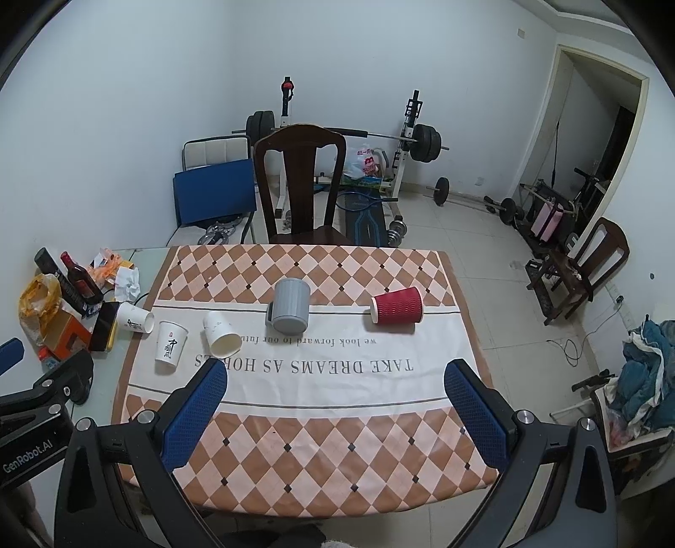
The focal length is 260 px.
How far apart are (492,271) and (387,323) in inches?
70.44

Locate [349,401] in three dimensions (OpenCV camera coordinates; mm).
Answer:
(28, 237, 497)

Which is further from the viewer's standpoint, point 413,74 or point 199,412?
point 413,74

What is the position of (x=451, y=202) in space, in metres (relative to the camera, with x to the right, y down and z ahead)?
(1.292, -0.930, 2.591)

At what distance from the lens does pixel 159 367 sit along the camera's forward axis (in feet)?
1.60

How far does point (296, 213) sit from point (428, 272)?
0.76 meters

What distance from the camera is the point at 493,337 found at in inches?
58.58

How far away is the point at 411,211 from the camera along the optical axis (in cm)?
233.8

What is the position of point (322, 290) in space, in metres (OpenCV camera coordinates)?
(-0.035, 0.011, 0.679)

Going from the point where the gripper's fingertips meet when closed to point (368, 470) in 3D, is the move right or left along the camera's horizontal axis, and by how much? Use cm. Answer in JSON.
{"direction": "right", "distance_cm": 6.2}

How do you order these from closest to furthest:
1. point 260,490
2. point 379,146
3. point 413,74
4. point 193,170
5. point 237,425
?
point 260,490
point 237,425
point 193,170
point 413,74
point 379,146

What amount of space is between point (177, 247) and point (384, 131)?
2079mm

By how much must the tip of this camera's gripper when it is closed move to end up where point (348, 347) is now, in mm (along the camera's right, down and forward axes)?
(28, 102, 450)

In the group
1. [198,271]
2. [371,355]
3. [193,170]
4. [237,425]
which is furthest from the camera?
[193,170]

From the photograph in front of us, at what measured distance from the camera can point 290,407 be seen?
479 mm

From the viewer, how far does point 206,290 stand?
0.64 m

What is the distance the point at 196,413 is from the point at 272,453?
0.43 m

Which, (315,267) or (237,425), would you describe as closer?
(237,425)

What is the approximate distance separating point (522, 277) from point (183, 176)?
266.6cm

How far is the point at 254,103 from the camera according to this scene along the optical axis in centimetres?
175.6

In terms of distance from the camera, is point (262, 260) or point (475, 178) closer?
point (262, 260)

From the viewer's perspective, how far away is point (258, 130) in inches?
63.64

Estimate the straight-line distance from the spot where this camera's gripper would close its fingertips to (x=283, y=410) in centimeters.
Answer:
41.8

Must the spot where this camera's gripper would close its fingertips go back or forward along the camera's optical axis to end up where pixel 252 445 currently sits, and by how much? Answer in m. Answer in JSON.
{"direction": "forward", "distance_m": 0.288}

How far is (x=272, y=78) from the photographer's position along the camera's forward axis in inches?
62.97

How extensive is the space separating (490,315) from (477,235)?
978 millimetres

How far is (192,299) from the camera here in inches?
24.37
